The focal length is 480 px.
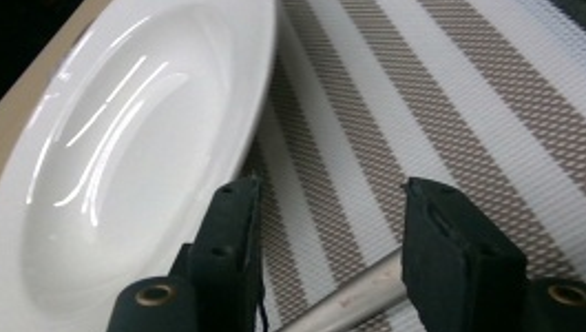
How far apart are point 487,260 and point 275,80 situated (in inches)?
6.03

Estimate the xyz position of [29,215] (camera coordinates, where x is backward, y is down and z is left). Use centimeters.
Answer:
(-25.5, 2.7, 14.1)

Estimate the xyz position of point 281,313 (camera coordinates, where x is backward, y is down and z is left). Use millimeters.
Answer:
(-152, 47, 4)

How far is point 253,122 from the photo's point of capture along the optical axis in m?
0.142

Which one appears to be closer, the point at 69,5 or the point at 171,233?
the point at 171,233

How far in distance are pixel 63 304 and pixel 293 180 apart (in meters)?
0.115

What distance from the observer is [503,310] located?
0.069 metres

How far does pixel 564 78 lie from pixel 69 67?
0.262 m

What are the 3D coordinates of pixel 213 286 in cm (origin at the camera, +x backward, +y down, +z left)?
(-7.2, 1.8, 1.2)

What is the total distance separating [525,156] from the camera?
0.123 meters

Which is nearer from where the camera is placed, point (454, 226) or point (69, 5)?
point (454, 226)

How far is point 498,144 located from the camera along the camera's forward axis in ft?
0.424

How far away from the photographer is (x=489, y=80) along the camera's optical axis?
0.140m

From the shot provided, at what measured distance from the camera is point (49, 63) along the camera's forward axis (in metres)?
0.463

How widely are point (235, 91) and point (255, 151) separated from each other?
0.033m

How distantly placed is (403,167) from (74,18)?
0.439 m

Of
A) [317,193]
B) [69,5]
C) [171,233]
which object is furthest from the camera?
[69,5]

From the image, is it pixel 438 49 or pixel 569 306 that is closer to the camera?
pixel 569 306

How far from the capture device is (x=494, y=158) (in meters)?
0.129

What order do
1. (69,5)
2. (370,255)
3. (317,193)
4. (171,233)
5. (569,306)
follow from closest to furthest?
(569,306)
(370,255)
(317,193)
(171,233)
(69,5)

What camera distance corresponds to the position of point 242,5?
0.627 ft

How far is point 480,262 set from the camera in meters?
0.068

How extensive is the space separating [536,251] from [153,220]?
159 millimetres
